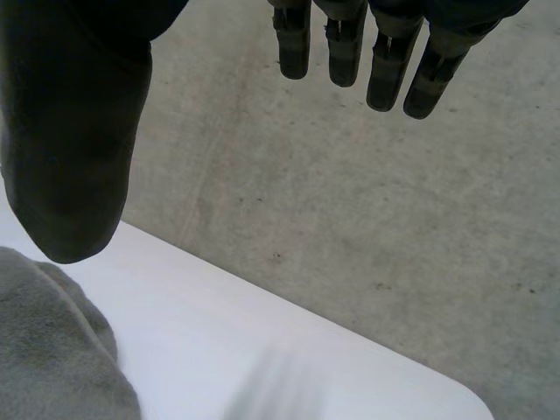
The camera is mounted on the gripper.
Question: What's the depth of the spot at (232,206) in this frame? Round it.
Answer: around 0.71 m

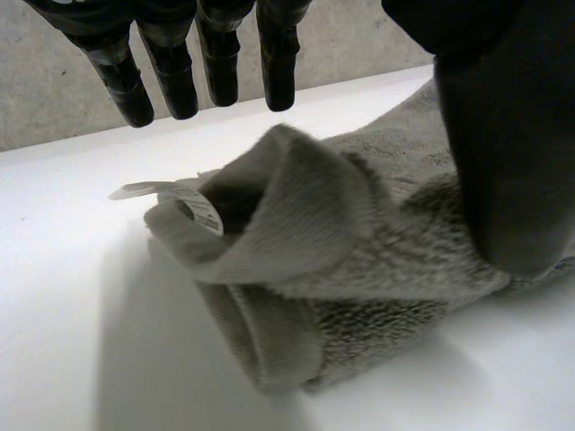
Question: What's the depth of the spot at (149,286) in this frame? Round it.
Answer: around 0.17 m

